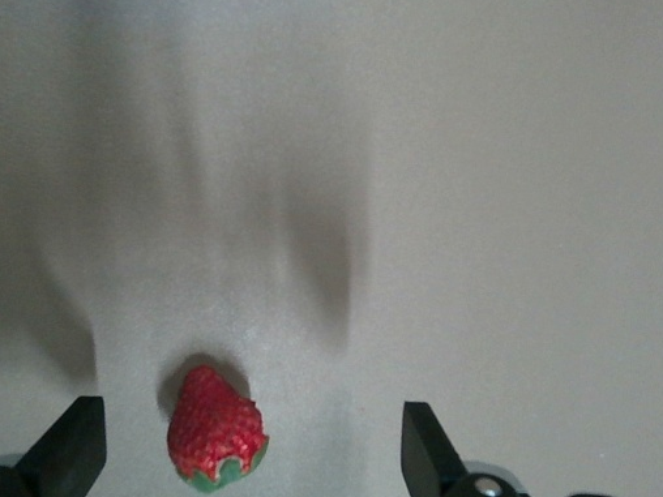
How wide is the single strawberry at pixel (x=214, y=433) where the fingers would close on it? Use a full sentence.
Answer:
Edge to edge, the single strawberry at pixel (x=214, y=433) spans 3.2 cm.
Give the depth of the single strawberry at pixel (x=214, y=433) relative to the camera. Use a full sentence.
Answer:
The range from the camera to the single strawberry at pixel (x=214, y=433) is 15.2 cm.
